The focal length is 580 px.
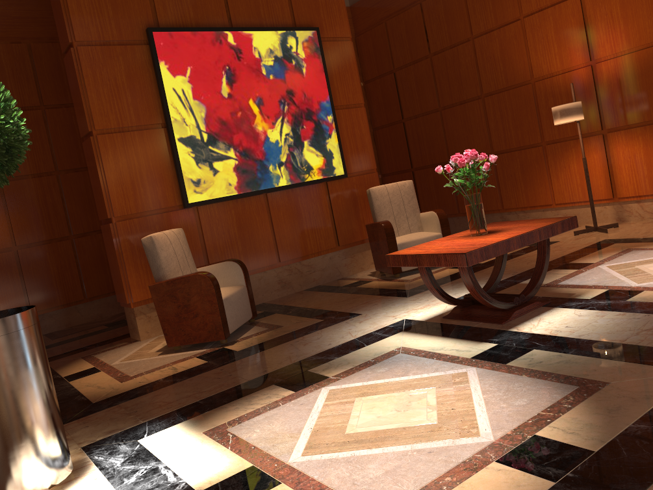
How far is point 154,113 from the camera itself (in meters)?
5.44

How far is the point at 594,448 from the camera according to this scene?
2019 mm

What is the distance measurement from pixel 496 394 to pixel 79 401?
2700mm

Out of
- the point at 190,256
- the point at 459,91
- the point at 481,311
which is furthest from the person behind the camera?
the point at 459,91

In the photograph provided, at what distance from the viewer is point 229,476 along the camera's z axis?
2.36m

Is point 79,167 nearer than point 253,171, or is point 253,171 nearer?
point 253,171

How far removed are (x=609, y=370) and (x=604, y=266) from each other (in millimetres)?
2270

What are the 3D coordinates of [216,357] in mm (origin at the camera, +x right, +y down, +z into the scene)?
(-808, 823, 4244)

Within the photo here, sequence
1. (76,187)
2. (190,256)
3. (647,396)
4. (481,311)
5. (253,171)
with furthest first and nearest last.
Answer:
1. (76,187)
2. (253,171)
3. (190,256)
4. (481,311)
5. (647,396)

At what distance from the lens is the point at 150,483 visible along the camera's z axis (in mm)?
2435

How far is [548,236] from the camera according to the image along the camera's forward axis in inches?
149

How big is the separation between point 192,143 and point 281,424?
354cm

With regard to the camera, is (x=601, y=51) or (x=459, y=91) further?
(x=459, y=91)

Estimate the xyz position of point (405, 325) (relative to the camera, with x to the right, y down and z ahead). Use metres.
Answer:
(0.55, 0.57, 4.08)

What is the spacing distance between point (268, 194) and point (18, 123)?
3590 mm

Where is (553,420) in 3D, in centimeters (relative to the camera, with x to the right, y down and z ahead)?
(89, 69, 228)

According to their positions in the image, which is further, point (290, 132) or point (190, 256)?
point (290, 132)

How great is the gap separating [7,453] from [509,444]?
207cm

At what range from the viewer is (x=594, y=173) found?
680 cm

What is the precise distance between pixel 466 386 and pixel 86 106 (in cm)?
414

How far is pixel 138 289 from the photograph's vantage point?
5318 mm

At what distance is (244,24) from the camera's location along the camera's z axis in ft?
19.7

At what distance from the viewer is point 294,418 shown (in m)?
2.82
